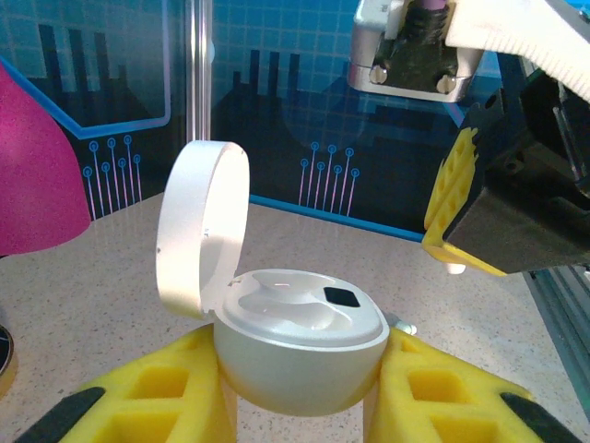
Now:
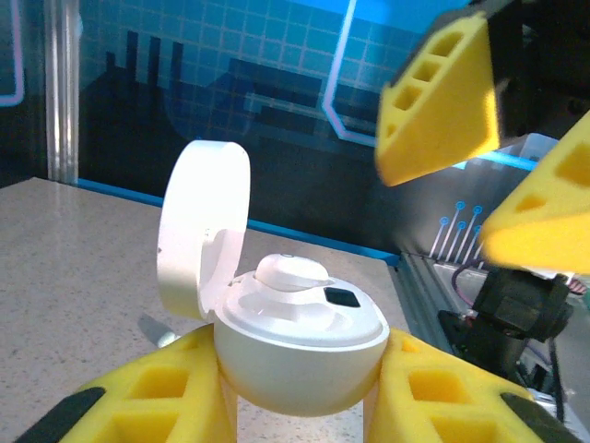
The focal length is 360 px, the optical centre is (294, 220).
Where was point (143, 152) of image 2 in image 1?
[264, 159]
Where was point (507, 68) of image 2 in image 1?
moved
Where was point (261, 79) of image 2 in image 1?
hidden
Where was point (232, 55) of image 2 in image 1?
[346, 59]
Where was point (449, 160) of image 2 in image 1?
moved
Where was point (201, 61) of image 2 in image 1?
[316, 68]
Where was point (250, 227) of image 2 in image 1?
[365, 228]
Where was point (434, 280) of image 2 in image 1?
[585, 289]
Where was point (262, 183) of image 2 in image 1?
[377, 183]
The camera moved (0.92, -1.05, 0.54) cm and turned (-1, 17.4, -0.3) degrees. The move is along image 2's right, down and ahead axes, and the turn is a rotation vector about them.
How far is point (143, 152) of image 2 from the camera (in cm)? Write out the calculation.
Match in image 1: (264, 159)
Lens distortion: small
Without the rotation = (264, 159) rotated by (1, -17.4, 0.3) degrees = (147, 147)
Disparity in y = 147 − 152 = -5 px, too small to triangulate
Depth ≈ 73.2 cm
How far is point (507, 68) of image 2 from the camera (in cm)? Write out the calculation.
Match in image 1: it moved, so can't triangulate
Depth ≈ 13.8 cm
